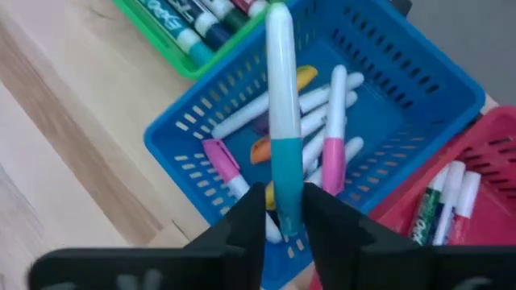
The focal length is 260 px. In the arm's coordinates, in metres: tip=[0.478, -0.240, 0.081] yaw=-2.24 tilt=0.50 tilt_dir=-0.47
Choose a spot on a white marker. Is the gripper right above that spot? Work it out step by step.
White marker: pixel (457, 166)
Going straight down, the gripper lands at: (284, 191)
Offset right in the picture ≈ 0.115 m
Offset up in the picture ≈ 0.014 m
Picture right, in the arm's axes = (cos(yaw), sin(yaw)) = (cos(-2.24), sin(-2.24)) = (-0.620, -0.784)
Picture up, in the arm's axes = (-sin(yaw), cos(yaw)) = (0.784, -0.620)
Move = offset right × picture right + offset up × picture up = 0.115 × (-0.620, -0.784) + 0.014 × (0.784, -0.620) = (-0.060, -0.099) m
New position = tip + move = (0.478, -0.240) + (-0.060, -0.099) = (0.418, -0.339) m
Distance to move = √((-0.060)² + (-0.099)²) = 0.116 m
Lined up (within 0.02 m)? 0.116 ≥ 0.02, so no
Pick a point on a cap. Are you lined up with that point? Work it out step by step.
Cap: pixel (470, 185)
Going straight down, the gripper lands at: (284, 191)
Offset right in the picture ≈ 0.121 m
Offset up in the picture ≈ 0.002 m
Picture right, in the arm's axes = (cos(yaw), sin(yaw)) = (cos(-2.24), sin(-2.24)) = (-0.620, -0.784)
Picture up, in the arm's axes = (-sin(yaw), cos(yaw)) = (0.784, -0.620)
Move = offset right × picture right + offset up × picture up = 0.121 × (-0.620, -0.784) + 0.002 × (0.784, -0.620) = (-0.073, -0.096) m
New position = tip + move = (0.478, -0.240) + (-0.073, -0.096) = (0.405, -0.336) m
Distance to move = √((-0.073)² + (-0.096)²) = 0.121 m
Lined up (within 0.02 m)? 0.121 ≥ 0.02, so no
